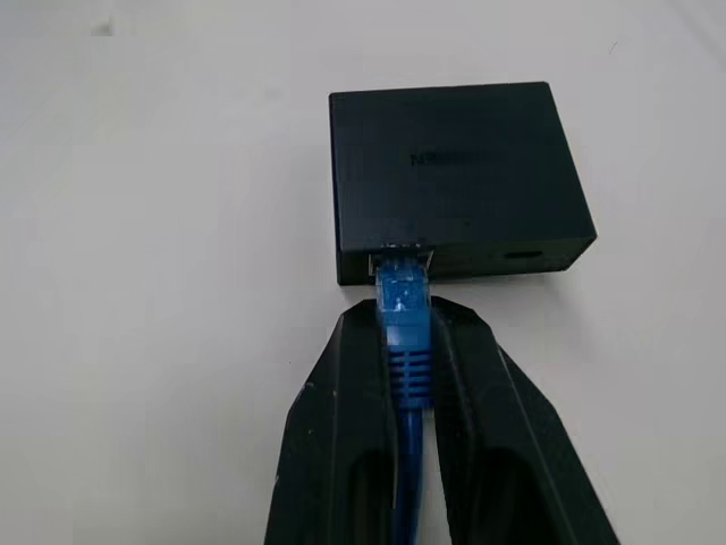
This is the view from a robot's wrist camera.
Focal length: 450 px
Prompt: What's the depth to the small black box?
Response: Approx. 9.4 cm

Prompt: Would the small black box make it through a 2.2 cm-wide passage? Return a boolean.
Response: False

